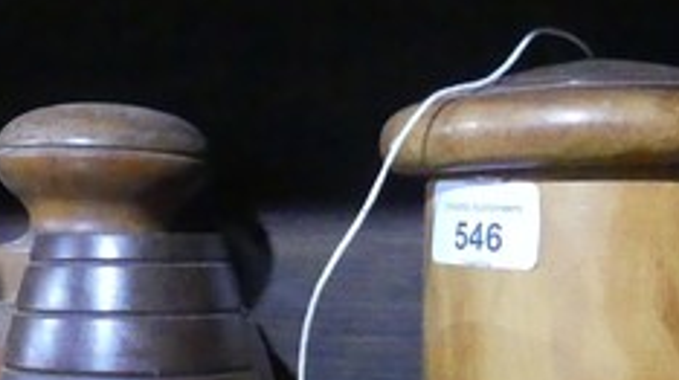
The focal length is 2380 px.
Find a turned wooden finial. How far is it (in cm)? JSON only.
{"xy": [94, 172], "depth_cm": 60.3}
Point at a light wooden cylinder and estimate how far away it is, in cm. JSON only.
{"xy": [602, 245], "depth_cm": 57.3}
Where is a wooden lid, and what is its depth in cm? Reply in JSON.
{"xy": [607, 123], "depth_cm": 56.2}
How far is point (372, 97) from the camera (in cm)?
71.6
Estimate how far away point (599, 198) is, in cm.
57.3
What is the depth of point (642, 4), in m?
0.674
